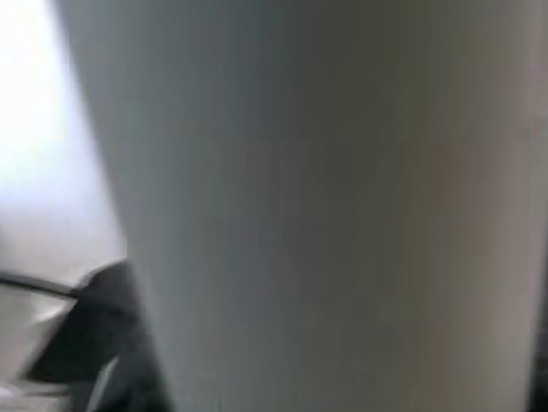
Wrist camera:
From the viewpoint of this photo, point (523, 48) is 4.2 cm away.
The distance between the lens and point (492, 225) is 4.9 cm.
The picture puts point (368, 207) at a depth of 4.6 cm.
The 3D distance between point (434, 78) and point (368, 207) comes to 1.3 cm.
Relative to the camera, point (178, 90) sits at a depth of 4.7 cm.
Measured point to point, point (342, 321) and point (435, 39) are 3.0 cm apart.
Measured from the camera, point (434, 78) is 4.1 cm away.
As far as I can tell, point (435, 39) is 4.0 cm from the camera.
